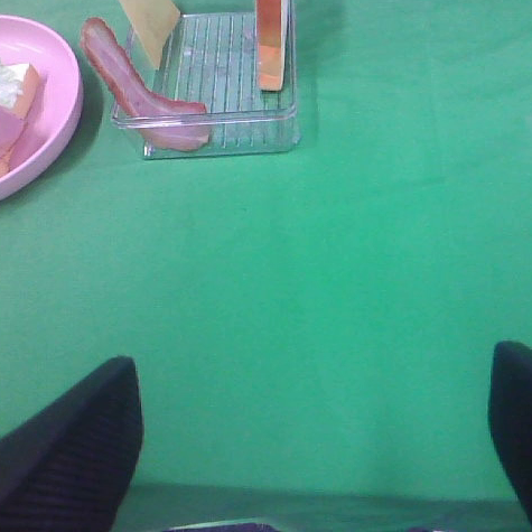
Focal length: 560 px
Work out how much the end effector should move sideways and vertically to point at the yellow cheese slice at (x=152, y=14). I need it in centimetres.
left 11.8, then up 8.2

Robot, is the bacon strip at (x=105, y=53) under 20 centimetres from your finger tips? (yes/no)
no

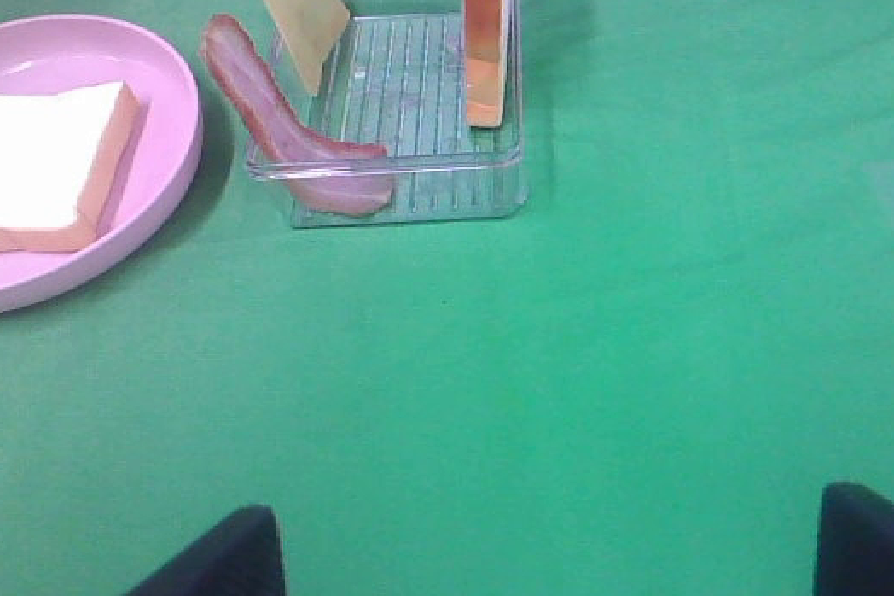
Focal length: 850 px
Work out how much the end effector should move sideways and vertically to point at the bacon strip at (x=231, y=57). I need it in centimetres.
left 12.9, then up 5.0

Robot, is the yellow cheese slice at (x=309, y=14) under 70 centimetres from your finger tips? (yes/no)
yes

